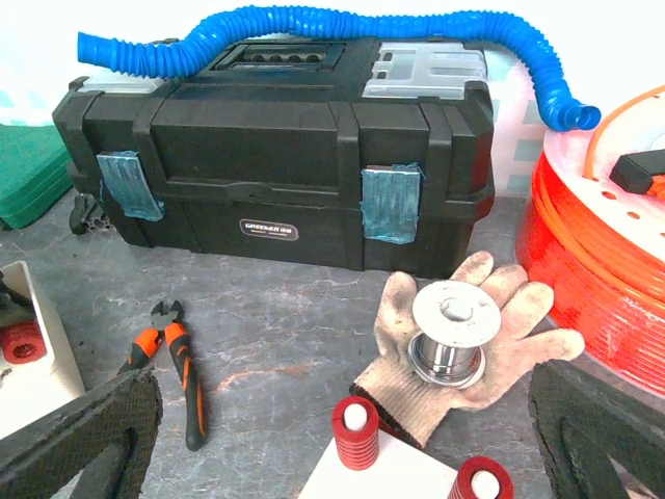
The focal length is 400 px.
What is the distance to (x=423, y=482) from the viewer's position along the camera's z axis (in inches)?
10.49

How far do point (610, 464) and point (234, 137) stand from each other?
0.32 m

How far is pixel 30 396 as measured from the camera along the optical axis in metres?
0.30

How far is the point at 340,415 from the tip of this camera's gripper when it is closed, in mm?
173

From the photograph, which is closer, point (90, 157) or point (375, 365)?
point (375, 365)

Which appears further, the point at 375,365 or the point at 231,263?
the point at 231,263

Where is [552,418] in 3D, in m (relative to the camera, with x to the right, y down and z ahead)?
(0.048, 0.037, 0.087)

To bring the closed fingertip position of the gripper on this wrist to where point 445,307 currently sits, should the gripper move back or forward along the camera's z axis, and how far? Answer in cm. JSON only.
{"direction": "forward", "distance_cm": 21.1}

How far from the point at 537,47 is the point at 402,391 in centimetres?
33.7

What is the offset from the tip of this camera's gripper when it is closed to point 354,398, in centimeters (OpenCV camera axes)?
(1.5, 6.4, 16.5)

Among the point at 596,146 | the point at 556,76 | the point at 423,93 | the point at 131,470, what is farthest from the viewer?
the point at 556,76

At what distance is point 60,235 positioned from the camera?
0.51 metres

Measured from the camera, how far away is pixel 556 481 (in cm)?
8.5

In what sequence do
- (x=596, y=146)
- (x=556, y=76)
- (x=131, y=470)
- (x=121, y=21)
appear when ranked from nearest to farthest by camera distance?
1. (x=131, y=470)
2. (x=596, y=146)
3. (x=556, y=76)
4. (x=121, y=21)

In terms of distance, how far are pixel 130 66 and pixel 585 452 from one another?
0.39 metres

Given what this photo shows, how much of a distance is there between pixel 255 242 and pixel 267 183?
89 mm

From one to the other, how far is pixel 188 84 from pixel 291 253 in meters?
0.19

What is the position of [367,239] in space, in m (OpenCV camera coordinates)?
(0.036, -0.008, 0.382)

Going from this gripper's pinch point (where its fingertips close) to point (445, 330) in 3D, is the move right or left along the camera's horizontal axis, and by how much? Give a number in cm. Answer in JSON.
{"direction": "right", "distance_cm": 8.2}

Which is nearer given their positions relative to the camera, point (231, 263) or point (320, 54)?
point (320, 54)

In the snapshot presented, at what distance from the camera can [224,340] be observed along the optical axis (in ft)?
1.24

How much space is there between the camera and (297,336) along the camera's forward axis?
0.38m

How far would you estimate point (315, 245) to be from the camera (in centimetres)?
40.6

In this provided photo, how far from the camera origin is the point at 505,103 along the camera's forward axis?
0.47 metres

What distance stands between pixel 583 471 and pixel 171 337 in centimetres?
34.7

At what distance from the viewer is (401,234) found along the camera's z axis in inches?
13.80

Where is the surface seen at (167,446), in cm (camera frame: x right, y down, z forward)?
(-12.6, 15.4, 31.1)
